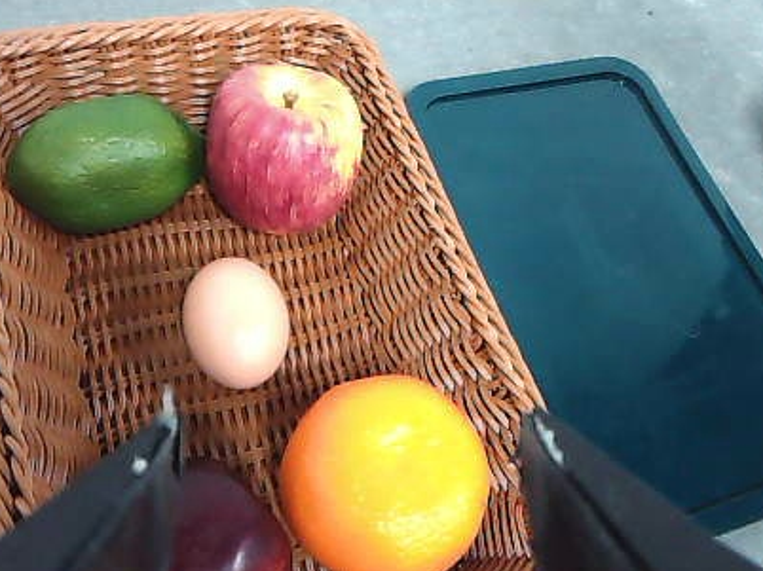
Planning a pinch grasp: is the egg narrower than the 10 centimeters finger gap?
Yes.

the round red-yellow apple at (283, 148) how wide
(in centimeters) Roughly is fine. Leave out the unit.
7

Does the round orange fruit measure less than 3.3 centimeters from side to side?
No.

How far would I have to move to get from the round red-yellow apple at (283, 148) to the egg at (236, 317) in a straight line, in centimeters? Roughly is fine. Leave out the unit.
7

